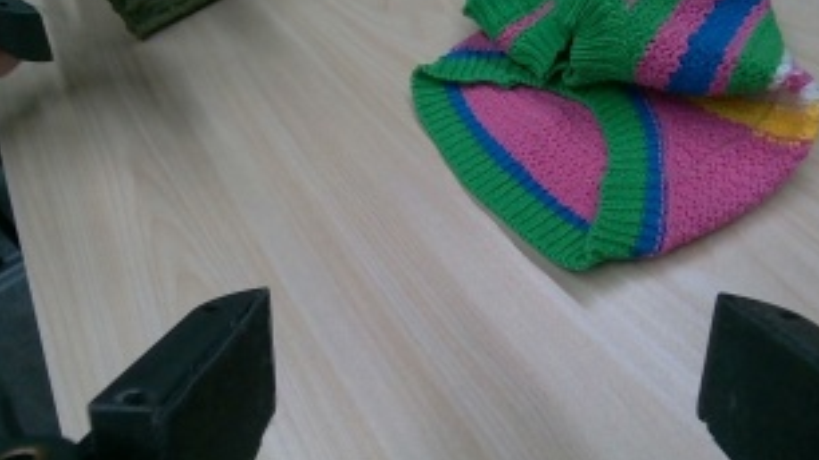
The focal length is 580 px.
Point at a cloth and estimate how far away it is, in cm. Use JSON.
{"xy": [622, 110], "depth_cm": 24.7}
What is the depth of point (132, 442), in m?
0.063
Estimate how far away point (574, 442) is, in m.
0.186
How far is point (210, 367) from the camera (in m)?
0.073
